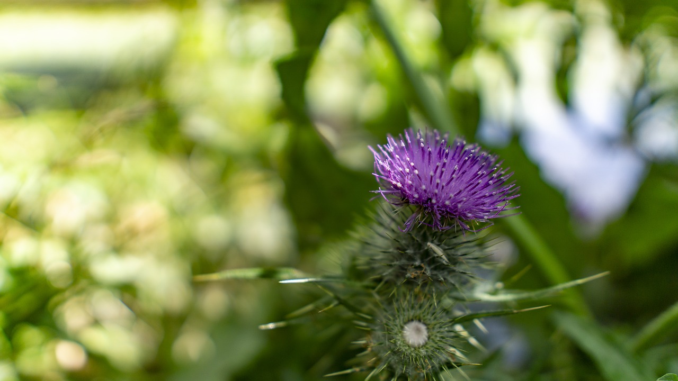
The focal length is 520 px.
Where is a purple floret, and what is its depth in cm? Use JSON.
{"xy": [443, 180], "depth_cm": 11.0}
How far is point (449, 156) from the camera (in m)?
0.113
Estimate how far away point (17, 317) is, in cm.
15.1
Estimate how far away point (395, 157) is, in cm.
10.8
